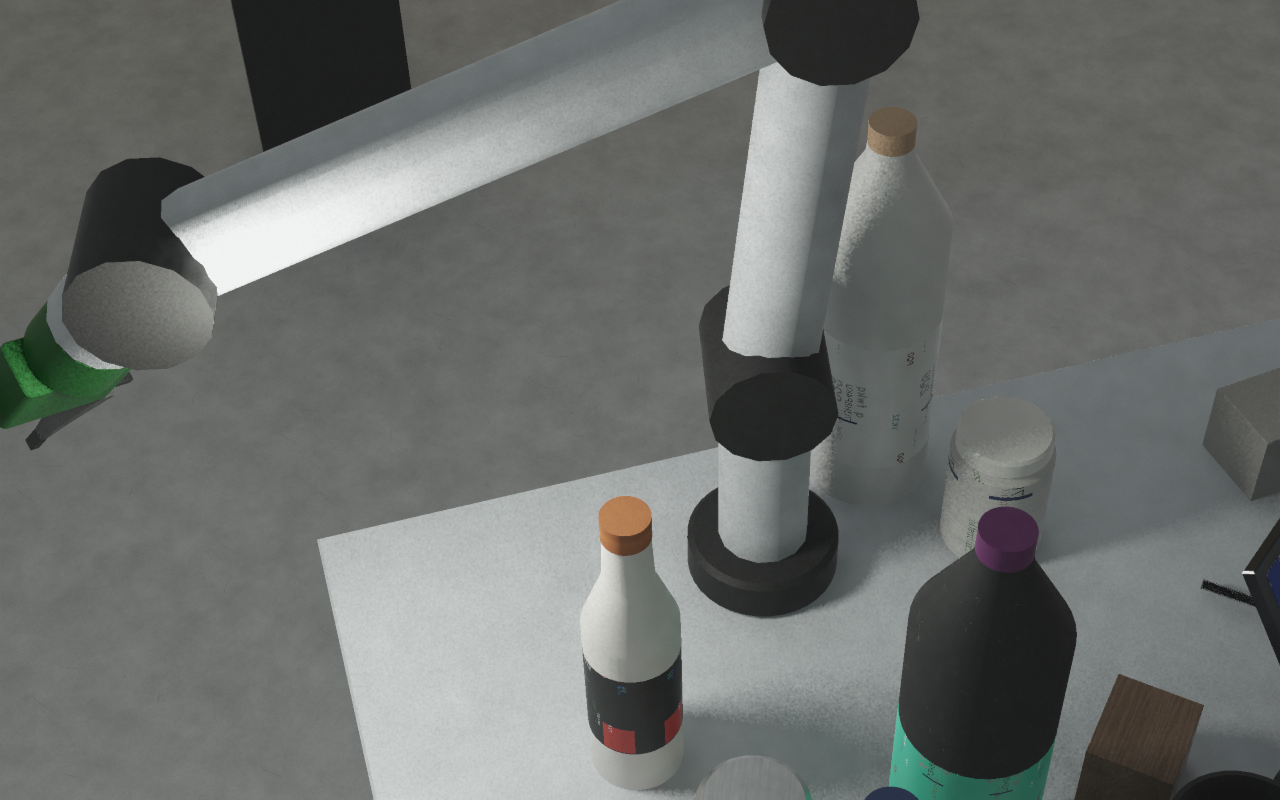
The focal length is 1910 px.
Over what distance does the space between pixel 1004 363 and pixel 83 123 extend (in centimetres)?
153.9

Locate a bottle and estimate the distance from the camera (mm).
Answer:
(632,655), 1114 mm

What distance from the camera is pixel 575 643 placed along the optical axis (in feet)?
4.25

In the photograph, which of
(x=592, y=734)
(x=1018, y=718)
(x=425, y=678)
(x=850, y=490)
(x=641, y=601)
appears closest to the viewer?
(x=1018, y=718)

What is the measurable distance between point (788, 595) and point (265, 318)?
1.64 m

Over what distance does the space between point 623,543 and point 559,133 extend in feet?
0.76

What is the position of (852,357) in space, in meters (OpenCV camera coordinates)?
(0.142, -0.028, 1.276)

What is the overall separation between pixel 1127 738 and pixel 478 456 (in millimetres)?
1506

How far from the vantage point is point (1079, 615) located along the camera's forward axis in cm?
130.1

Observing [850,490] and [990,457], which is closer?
[990,457]

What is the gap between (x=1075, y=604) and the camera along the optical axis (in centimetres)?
130.8

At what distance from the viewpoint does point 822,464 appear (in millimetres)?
1369

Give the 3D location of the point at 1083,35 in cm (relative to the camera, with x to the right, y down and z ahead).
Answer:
(74.5, -61.2, 320.5)

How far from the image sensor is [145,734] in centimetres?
226.8

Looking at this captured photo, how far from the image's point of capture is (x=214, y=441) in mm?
2603

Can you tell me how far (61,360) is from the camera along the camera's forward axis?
3.542ft

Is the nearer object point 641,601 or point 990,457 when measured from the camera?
point 641,601

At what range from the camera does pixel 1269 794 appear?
1107 millimetres
